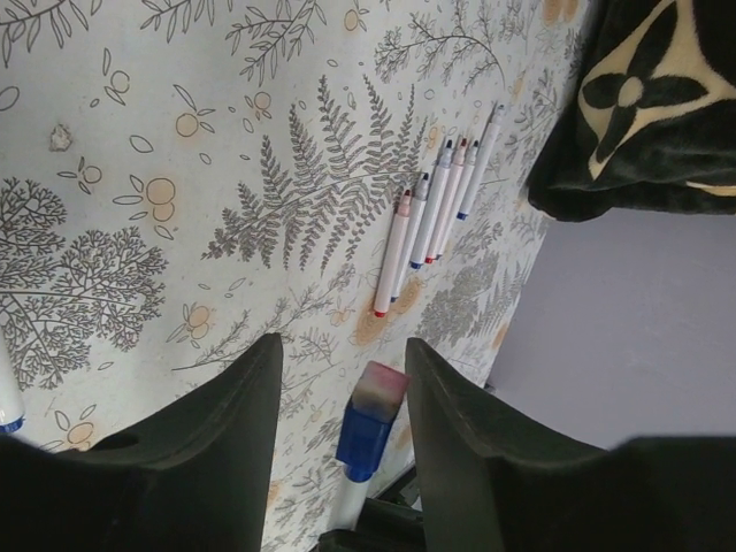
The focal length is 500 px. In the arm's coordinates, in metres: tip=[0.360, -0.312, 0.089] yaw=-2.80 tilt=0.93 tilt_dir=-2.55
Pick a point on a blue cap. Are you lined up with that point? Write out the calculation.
Blue cap: pixel (366, 431)
Going straight down, the gripper lands at: (182, 251)
Error right in the picture ≈ -0.022 m, after correcting for the viewing angle (in raw pixels, the point is right of the landing spot)
Error up in the picture ≈ 0.003 m
Picture right, in the arm's axes = (cos(yaw), sin(yaw)) = (cos(-2.80), sin(-2.80)) = (-0.942, -0.335)
Picture up, in the arm's axes = (-sin(yaw), cos(yaw)) = (0.335, -0.942)
Move = error right × picture right + error up × picture up = -0.022 × (-0.942, -0.335) + 0.003 × (0.335, -0.942) = (0.022, 0.005) m
Target = tip + move = (0.360, -0.312) + (0.022, 0.005) = (0.382, -0.307) m
Distance to move = √(0.022² + 0.005²) = 0.023 m
Lined up (within 0.02 m)? 0.023 ≥ 0.02, so no
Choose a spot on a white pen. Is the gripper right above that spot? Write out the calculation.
White pen: pixel (491, 132)
Going straight down, the gripper lands at: (182, 251)
Error right in the picture ≈ 0.250 m
Error up in the picture ≈ -0.028 m, after correcting for the viewing angle (in raw pixels, the point is above the landing spot)
Picture right, in the arm's axes = (cos(yaw), sin(yaw)) = (cos(-2.80), sin(-2.80)) = (-0.942, -0.335)
Picture up, in the arm's axes = (-sin(yaw), cos(yaw)) = (0.335, -0.942)
Move = error right × picture right + error up × picture up = 0.250 × (-0.942, -0.335) + (-0.028) × (0.335, -0.942) = (-0.245, -0.057) m
Target = tip + move = (0.360, -0.312) + (-0.245, -0.057) = (0.115, -0.369) m
Distance to move = √((-0.245)² + (-0.057)²) = 0.252 m
Lined up (within 0.02 m)? 0.252 ≥ 0.02, so no
